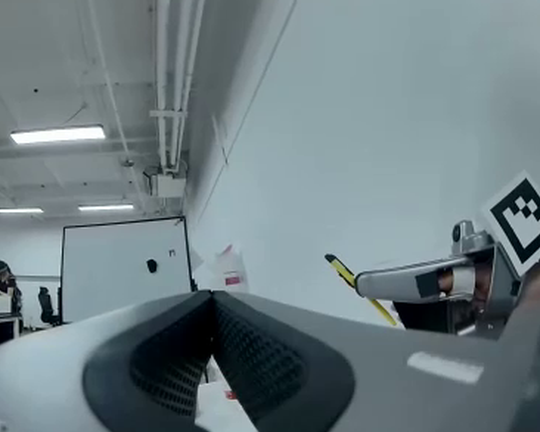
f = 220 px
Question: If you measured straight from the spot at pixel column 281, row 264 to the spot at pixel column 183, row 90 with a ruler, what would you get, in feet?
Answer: 5.5 feet.

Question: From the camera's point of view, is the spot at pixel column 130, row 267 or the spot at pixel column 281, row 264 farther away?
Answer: The spot at pixel column 130, row 267.

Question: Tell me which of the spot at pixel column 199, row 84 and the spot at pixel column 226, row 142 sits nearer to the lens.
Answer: The spot at pixel column 226, row 142.

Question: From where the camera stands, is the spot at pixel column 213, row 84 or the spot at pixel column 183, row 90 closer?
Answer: The spot at pixel column 183, row 90.

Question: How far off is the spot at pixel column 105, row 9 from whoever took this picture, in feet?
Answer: 4.0 feet.

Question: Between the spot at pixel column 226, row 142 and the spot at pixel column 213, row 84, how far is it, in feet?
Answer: 2.8 feet.

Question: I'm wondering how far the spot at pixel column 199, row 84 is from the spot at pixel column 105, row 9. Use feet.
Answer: 4.7 feet.

